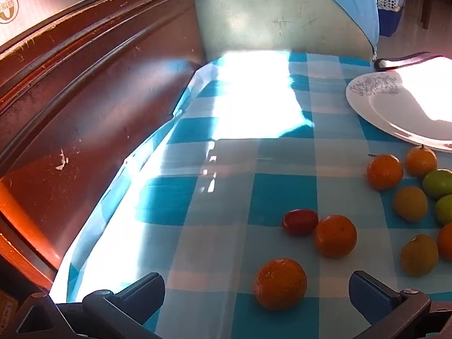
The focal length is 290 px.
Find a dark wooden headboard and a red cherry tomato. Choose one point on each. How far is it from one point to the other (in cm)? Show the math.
Dark wooden headboard: pixel (47, 122), depth ~ 16.2 cm
Red cherry tomato: pixel (298, 223), depth ~ 21.0 cm
Difference in the image plane ~ 19.4 cm
Depth difference = 21.0 - 16.2 = 4.8 cm
Straight-line distance = sqrt(difference in the image plane**2 + depth difference**2) = sqrt(19.4**2 + 4.8**2) = 20.0 cm
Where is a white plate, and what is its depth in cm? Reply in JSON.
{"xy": [421, 107], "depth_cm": 32.2}
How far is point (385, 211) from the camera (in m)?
0.22
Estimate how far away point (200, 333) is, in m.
0.17
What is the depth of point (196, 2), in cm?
40.9
